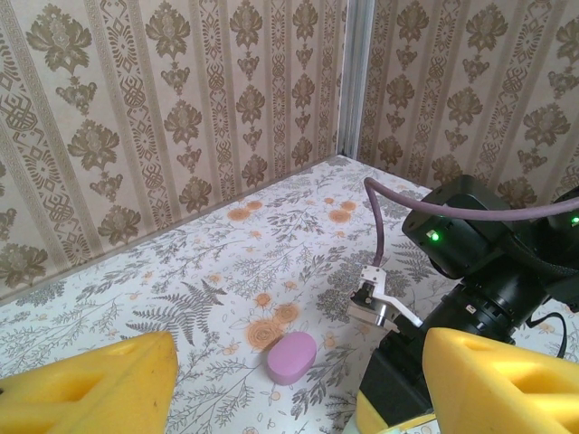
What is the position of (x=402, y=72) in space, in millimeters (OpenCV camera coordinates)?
(231, -305, 739)

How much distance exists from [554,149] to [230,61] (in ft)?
1.875

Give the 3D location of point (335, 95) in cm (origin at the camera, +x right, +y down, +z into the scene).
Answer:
(9.9, -28.6, 82.2)

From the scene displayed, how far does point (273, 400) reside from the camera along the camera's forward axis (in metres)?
0.356

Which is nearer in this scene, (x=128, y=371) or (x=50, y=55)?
(x=128, y=371)

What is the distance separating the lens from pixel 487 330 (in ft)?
0.903

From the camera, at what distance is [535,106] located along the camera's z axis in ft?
1.940

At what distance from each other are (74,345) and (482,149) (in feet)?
2.420

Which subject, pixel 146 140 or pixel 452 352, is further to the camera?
pixel 146 140

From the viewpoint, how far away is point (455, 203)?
269mm

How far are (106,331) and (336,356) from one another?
0.913ft

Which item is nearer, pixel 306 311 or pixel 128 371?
pixel 128 371

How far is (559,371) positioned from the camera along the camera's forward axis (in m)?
0.065

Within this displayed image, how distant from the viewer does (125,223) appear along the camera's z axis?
0.577m

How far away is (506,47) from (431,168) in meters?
0.266

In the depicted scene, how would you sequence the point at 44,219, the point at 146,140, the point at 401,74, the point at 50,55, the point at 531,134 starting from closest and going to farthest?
1. the point at 50,55
2. the point at 44,219
3. the point at 146,140
4. the point at 531,134
5. the point at 401,74

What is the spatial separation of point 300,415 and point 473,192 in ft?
0.860

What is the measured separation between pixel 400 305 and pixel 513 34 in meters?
0.530

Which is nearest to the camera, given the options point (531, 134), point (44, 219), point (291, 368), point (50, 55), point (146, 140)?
point (291, 368)

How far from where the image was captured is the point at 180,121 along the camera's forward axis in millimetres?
575

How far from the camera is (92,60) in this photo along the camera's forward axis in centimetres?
45.4

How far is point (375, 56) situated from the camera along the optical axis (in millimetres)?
768

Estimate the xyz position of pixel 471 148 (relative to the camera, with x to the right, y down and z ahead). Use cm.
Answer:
(35.6, -13.7, 69.6)
